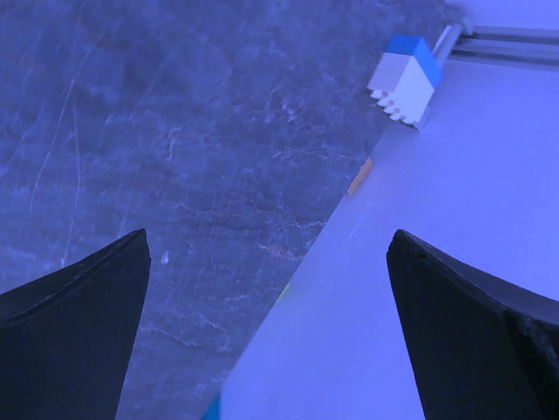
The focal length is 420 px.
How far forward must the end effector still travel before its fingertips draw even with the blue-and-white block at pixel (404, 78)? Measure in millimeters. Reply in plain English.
Counting only the direction the gripper points, the blue-and-white block at pixel (404, 78) is ahead of the jaw tips by 238 mm.
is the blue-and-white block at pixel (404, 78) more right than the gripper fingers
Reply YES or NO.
YES
